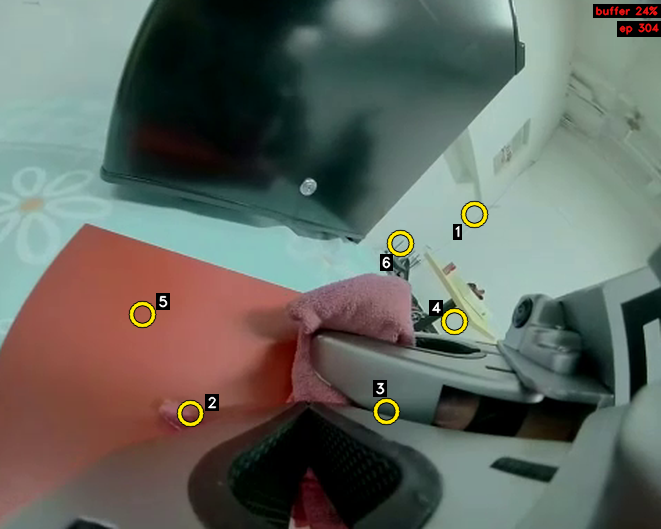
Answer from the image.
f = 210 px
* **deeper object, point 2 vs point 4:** Point 4
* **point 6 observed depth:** 1.983 m
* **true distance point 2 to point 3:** 0.085 m
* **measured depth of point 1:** 2.167 m
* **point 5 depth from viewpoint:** 0.079 m
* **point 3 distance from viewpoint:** 0.071 m
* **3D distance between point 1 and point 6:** 1.048 m
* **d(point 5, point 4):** 2.244 m
